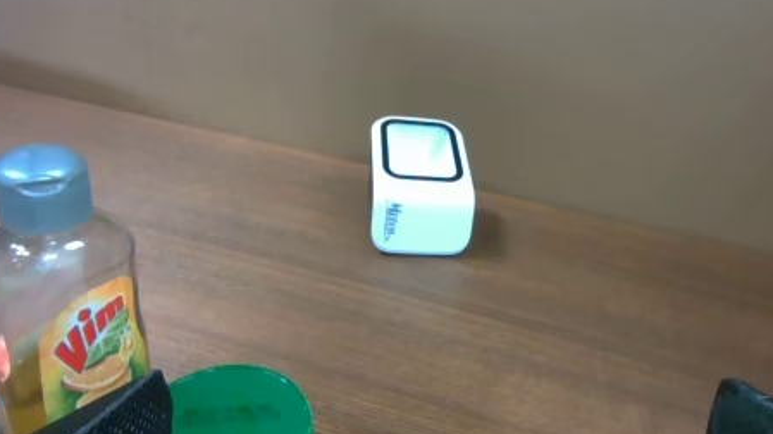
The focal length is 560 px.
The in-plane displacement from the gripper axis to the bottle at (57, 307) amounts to 14.9 cm to the left and 5.6 cm down.
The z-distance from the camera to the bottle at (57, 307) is 21.5 cm.
